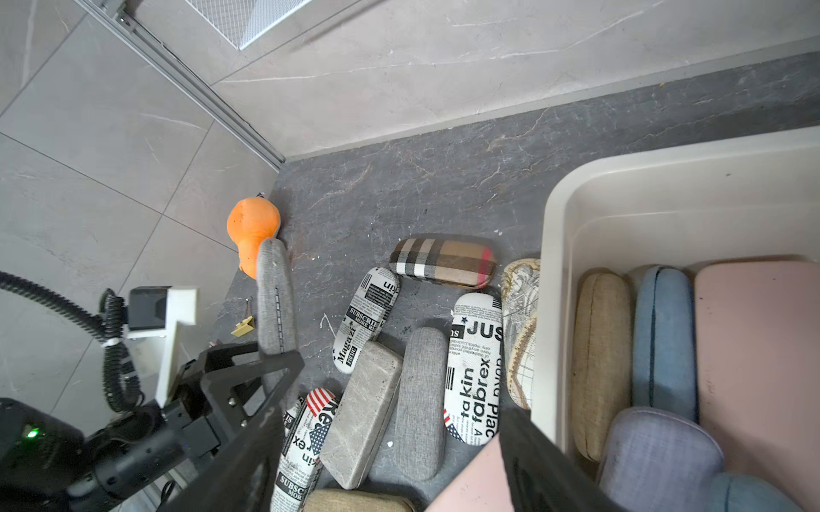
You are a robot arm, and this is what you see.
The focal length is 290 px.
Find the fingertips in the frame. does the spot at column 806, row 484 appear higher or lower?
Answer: lower
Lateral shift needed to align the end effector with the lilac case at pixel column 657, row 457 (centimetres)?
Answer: right by 17.7cm
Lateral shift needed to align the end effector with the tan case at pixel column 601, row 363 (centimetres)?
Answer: right by 17.7cm
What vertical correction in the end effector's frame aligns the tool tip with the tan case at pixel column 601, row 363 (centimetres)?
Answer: down by 9.9cm
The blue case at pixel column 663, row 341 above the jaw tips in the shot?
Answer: yes
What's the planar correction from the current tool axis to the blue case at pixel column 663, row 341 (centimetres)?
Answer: right by 21.9cm, down by 7.5cm
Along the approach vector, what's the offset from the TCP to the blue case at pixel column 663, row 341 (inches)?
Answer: 4.7in
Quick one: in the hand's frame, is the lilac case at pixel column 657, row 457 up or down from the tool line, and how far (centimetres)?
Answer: down by 11.3cm
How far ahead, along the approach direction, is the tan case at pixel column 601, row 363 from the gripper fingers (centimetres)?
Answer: 12.2cm
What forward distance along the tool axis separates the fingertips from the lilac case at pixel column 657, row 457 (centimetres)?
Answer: 5.6cm
